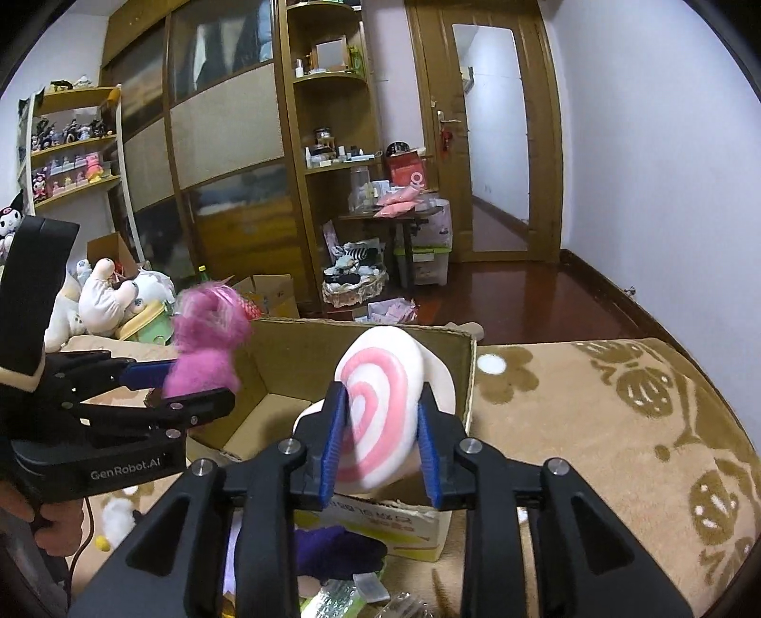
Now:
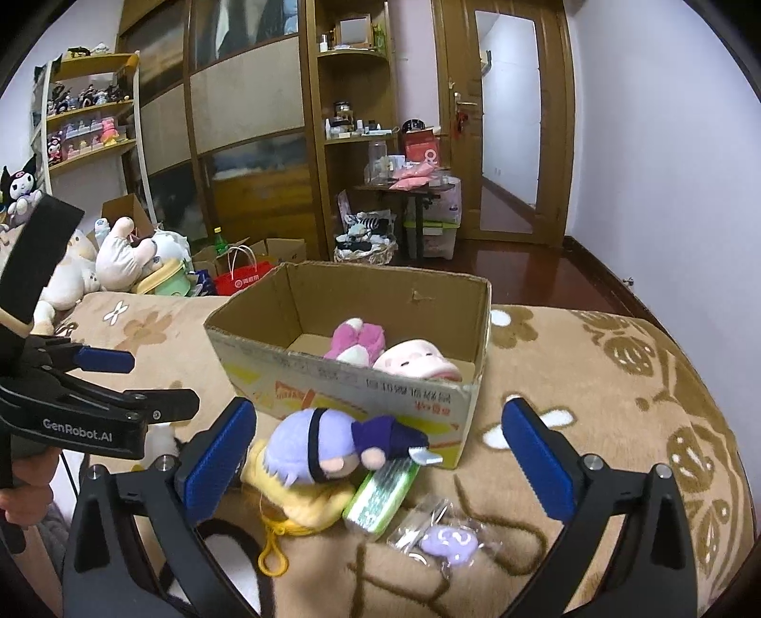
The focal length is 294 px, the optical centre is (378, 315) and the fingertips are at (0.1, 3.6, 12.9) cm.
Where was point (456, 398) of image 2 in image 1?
[418, 522]
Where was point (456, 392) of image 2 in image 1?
[417, 517]
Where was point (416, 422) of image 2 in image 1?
[375, 532]
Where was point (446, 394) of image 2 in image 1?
[405, 517]
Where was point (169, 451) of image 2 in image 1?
[125, 530]
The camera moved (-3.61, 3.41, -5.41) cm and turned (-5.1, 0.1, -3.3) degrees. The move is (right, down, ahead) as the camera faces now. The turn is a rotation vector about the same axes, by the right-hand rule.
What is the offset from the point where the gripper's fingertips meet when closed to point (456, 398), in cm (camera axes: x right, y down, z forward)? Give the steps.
In image 1: (418, 522)
Lens distortion: too large to triangulate
Depth by eye ≈ 17.3 cm
Right of the camera ≈ 4.8 cm
Down from the camera ≈ 5.2 cm
From the fingertips = (right, down, depth) - fingertips = (4.8, 5.2, 17.3) - (0.1, 3.6, 12.9) = (4.7, 1.6, 4.4) cm
If I closed now, would that point be between the fingertips? no
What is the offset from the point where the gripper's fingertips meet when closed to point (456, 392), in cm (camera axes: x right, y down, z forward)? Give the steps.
In image 1: (417, 517)
Lens distortion: too large to triangulate
Depth by eye ≈ 17.0 cm
Right of the camera ≈ 4.7 cm
Down from the camera ≈ 4.7 cm
From the fingertips = (right, down, depth) - fingertips = (4.7, 4.7, 17.0) - (0.1, 3.6, 12.9) = (4.6, 1.1, 4.1) cm
If I closed now, would that point be between the fingertips? no
